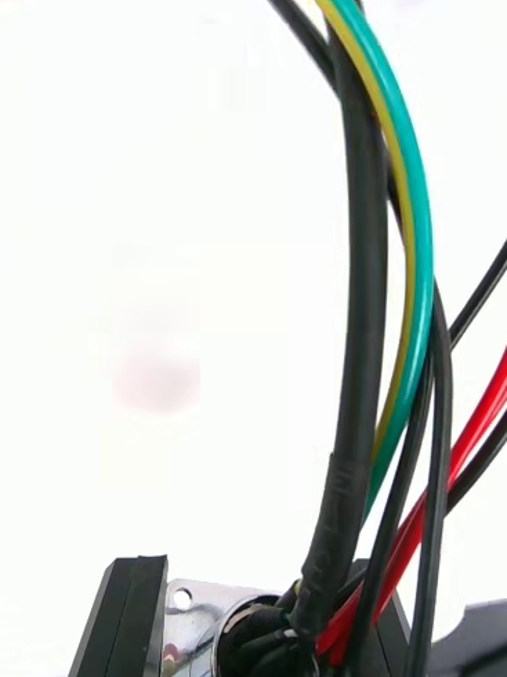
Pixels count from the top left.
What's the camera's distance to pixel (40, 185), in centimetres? Depth: 11.3 centimetres.
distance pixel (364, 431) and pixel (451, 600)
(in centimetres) About 17.9 centimetres apart.
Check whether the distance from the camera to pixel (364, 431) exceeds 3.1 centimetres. Yes
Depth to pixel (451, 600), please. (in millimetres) Depth: 210 millimetres.
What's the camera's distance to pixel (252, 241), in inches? Maybe 4.8 inches.
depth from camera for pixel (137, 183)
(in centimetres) Close to 11.4 centimetres.
